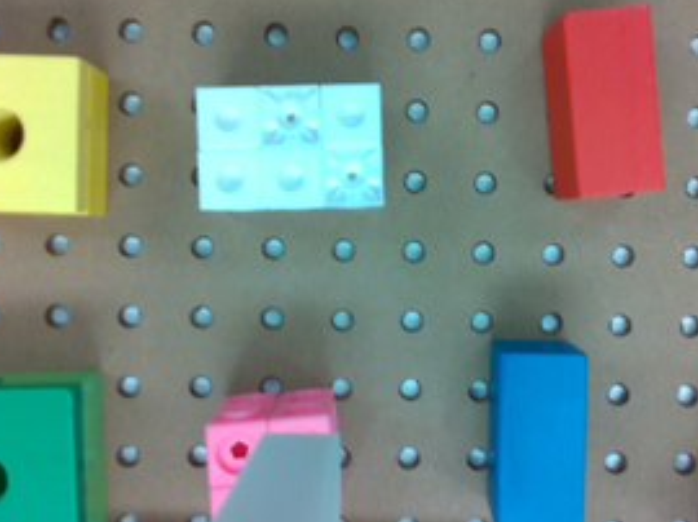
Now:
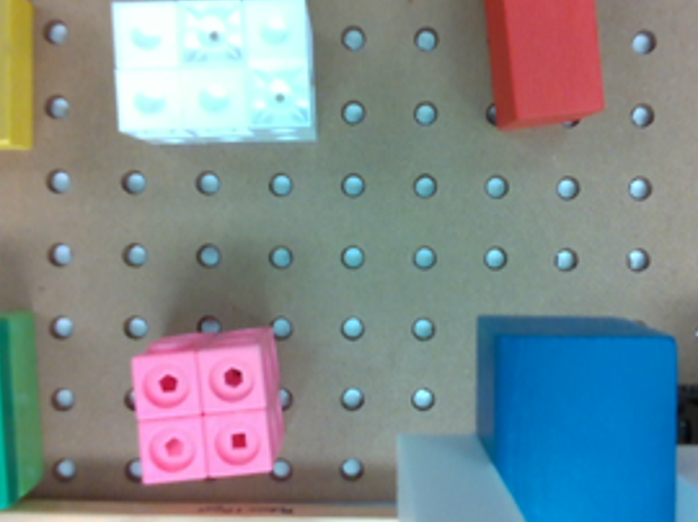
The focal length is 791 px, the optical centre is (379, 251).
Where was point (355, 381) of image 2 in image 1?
[412, 440]
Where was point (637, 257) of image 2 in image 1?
[689, 323]
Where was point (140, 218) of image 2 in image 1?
[208, 281]
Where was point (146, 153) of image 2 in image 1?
[215, 220]
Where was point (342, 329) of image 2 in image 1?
[400, 390]
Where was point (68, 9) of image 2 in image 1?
[143, 81]
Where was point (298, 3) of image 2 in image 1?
[374, 90]
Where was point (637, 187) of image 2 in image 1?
[690, 256]
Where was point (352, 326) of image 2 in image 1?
[410, 387]
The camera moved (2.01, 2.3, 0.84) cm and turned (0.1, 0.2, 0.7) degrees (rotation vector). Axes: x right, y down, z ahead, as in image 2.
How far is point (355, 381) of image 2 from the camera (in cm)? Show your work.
In image 1: (412, 440)
Lens distortion: small
With the camera's turn undone = (412, 440) rotated by (-0.1, -0.2, -0.7) degrees = (412, 441)
Disparity in y = 441 − 381 = 60 px
Pixels from centre = 441 − 251 = 190 px
Depth = (focal length × move down − pixels from centre × move ahead) ÷ disparity = (791 × 2.3 − 190 × 0.84) ÷ 60 = (1819.3 − 159.6) ÷ 60 = 1659.7 ÷ 60 = 27.7 cm
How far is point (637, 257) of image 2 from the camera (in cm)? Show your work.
In image 1: (689, 323)
Lens distortion: small
With the camera's turn undone = (689, 323) rotated by (-0.1, -0.2, -0.7) degrees = (687, 321)
Disparity in y = 321 − 257 = 64 px
Pixels from centre = 321 − 251 = 70 px
Depth = (focal length × move down − pixels from centre × move ahead) ÷ disparity = (791 × 2.3 − 70 × 0.84) ÷ 64 = (1819.3 − 58.8) ÷ 64 = 1760.5 ÷ 64 = 27.5 cm
